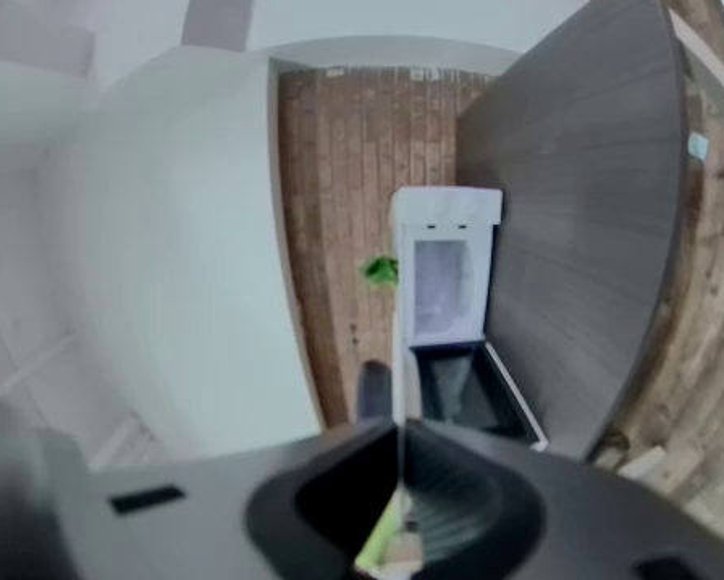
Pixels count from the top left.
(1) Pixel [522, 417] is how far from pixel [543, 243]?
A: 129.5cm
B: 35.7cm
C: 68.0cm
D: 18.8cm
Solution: B
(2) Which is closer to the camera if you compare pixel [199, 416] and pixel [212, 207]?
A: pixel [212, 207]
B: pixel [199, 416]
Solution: A
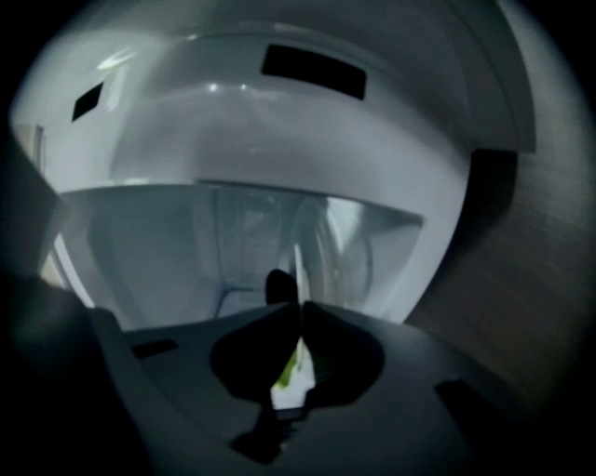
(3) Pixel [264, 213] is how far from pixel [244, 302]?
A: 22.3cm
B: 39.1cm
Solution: A
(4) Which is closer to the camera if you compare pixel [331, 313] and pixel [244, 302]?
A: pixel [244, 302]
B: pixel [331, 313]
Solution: B
